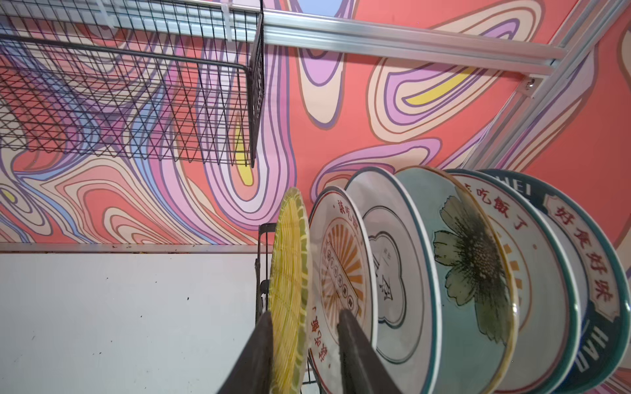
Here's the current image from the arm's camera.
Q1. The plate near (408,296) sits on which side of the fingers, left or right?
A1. Right

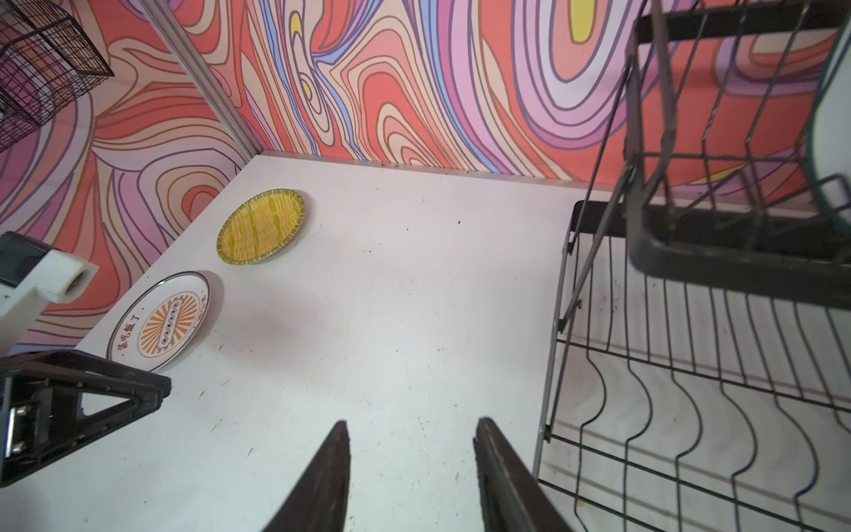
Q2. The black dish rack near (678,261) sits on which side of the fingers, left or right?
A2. Right

